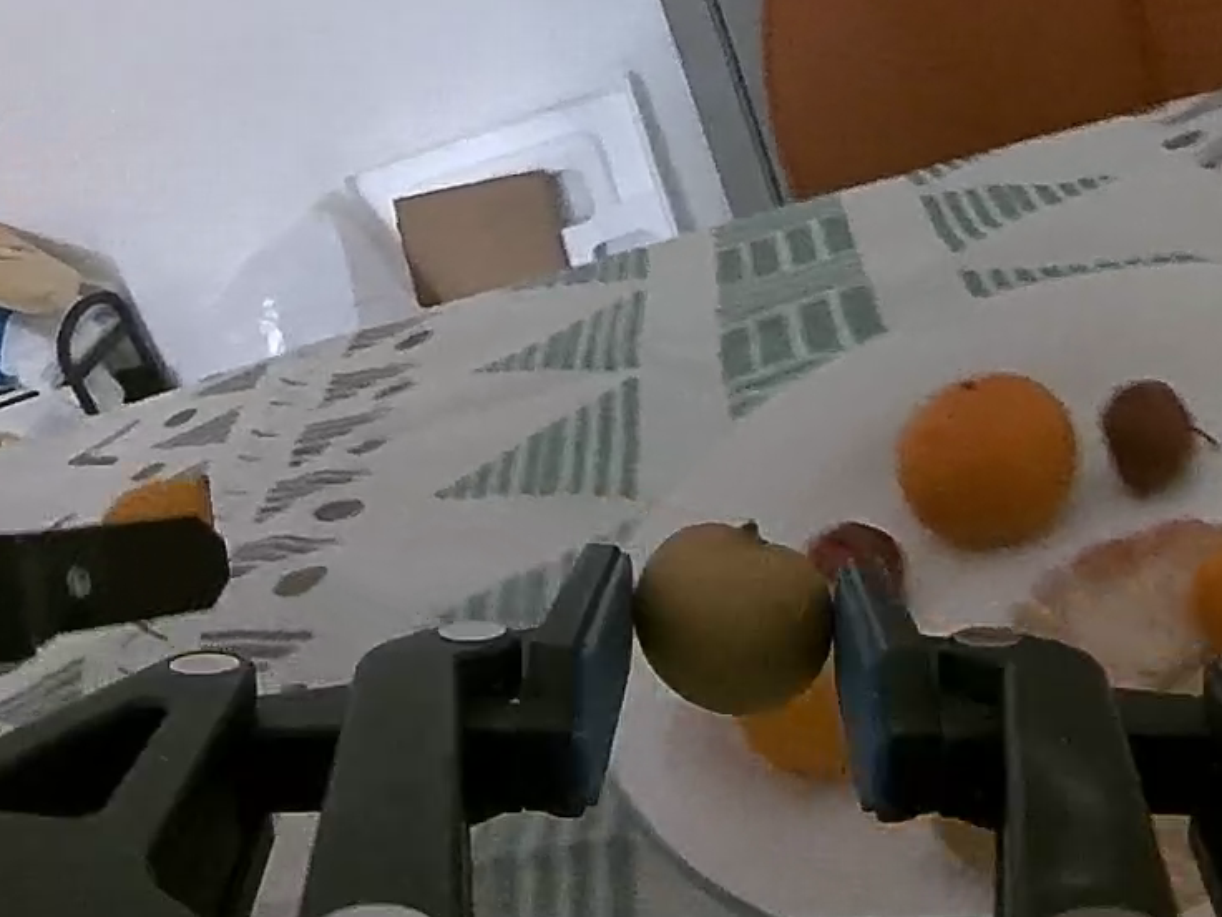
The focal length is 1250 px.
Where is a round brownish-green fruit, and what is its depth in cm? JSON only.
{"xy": [728, 613], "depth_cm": 12.4}
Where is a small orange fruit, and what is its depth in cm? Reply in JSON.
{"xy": [987, 449], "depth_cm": 27.5}
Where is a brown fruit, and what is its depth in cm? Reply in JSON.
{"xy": [1143, 427], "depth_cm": 27.8}
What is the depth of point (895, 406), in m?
0.311
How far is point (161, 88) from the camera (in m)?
1.751
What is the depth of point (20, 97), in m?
1.755
